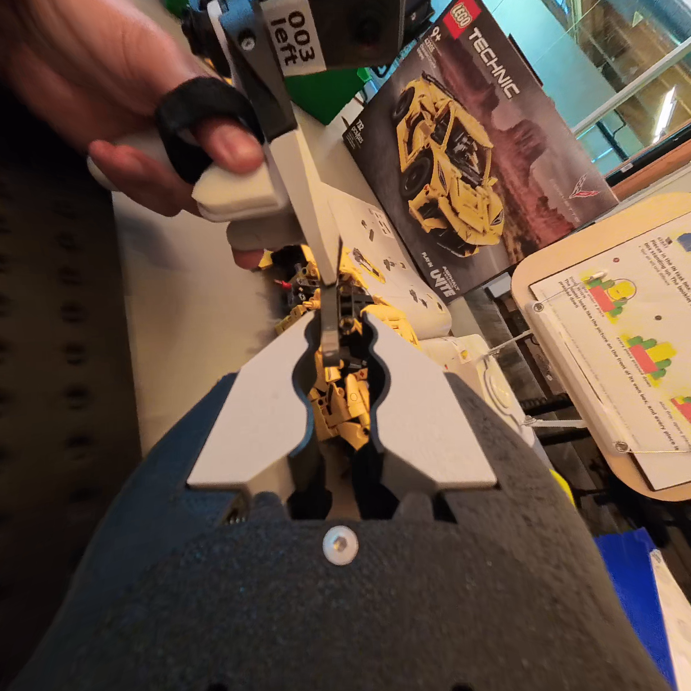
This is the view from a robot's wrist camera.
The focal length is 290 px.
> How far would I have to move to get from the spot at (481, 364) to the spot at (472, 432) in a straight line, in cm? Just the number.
51.0
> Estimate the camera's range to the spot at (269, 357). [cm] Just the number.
10.2
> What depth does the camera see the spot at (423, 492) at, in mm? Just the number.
64
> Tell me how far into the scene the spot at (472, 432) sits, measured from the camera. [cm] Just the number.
7.4
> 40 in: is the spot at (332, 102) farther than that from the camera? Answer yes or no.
no
